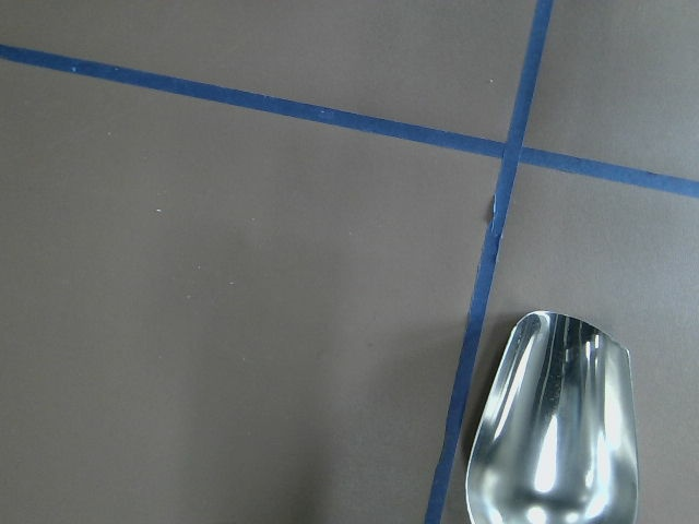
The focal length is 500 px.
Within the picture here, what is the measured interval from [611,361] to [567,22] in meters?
0.213

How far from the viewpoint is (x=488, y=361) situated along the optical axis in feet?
1.051

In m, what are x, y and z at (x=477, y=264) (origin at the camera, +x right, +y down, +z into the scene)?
(0.080, 0.003, 0.319)

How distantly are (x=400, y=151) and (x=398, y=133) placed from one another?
1.1 centimetres

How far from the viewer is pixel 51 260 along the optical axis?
328 mm

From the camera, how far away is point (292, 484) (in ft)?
1.071

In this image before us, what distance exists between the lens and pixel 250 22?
12.67 inches

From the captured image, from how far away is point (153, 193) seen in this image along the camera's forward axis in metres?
0.326

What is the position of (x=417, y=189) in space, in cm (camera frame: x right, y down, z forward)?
(4.2, -4.5, 32.0)

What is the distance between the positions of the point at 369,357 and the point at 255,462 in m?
0.101

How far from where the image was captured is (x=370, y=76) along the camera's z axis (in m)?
0.320

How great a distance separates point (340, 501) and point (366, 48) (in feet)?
0.953

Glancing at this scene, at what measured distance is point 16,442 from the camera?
0.331 metres

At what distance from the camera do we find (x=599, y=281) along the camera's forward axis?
318 mm

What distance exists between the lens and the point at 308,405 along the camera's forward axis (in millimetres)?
325

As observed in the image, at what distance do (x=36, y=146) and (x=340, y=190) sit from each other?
0.200 metres

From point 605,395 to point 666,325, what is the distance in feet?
0.197

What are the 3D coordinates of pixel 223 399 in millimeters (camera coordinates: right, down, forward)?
(-82, 90, 326)
